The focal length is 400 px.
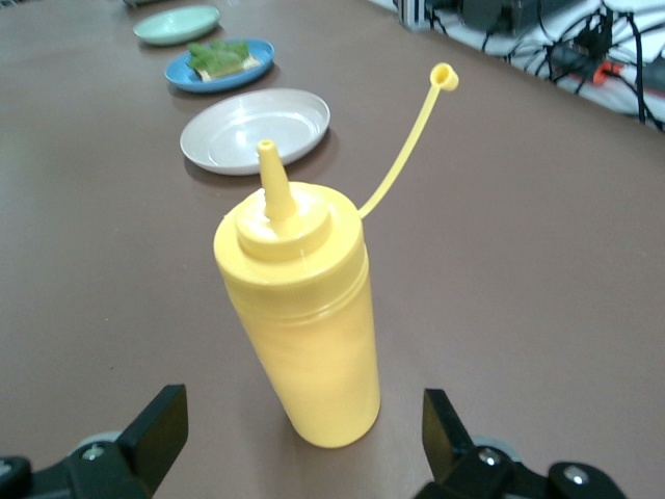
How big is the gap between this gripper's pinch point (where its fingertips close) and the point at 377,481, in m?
0.12

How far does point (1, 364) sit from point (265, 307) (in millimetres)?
323

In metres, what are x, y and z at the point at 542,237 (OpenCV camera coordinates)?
(0.185, -0.012, 0.357)

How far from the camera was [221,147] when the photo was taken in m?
0.53

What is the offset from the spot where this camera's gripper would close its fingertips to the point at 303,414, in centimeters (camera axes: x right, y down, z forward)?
(-0.7, 3.2, 6.1)

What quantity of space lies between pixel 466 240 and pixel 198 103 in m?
0.51

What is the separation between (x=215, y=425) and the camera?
27.5cm

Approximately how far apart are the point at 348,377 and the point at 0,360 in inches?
12.74

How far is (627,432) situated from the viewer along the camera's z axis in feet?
0.79

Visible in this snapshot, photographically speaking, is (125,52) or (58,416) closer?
(58,416)

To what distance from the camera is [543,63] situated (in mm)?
604

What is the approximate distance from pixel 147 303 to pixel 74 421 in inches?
4.23

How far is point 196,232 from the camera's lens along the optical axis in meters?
0.42

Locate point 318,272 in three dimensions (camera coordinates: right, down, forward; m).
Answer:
(-0.006, 0.008, 0.143)

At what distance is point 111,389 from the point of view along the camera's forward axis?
305mm

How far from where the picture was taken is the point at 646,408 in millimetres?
247

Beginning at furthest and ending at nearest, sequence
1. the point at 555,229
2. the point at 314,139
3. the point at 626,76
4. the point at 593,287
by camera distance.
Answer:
the point at 626,76 → the point at 314,139 → the point at 555,229 → the point at 593,287

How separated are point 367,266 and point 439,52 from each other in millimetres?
642

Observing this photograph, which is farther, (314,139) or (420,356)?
(314,139)

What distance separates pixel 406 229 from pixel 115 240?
1.013 ft

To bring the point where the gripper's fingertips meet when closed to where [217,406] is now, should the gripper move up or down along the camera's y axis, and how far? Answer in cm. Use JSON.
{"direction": "down", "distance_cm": 5.1}

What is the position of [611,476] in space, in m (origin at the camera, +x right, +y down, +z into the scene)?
(0.156, 0.127, 0.225)

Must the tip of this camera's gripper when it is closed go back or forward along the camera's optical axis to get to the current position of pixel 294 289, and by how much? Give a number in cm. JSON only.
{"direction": "back", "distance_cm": 2.0}

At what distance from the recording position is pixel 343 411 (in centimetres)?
22.2

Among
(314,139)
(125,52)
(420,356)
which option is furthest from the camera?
(125,52)

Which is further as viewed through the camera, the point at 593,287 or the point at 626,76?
the point at 626,76

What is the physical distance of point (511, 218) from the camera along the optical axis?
0.38 m
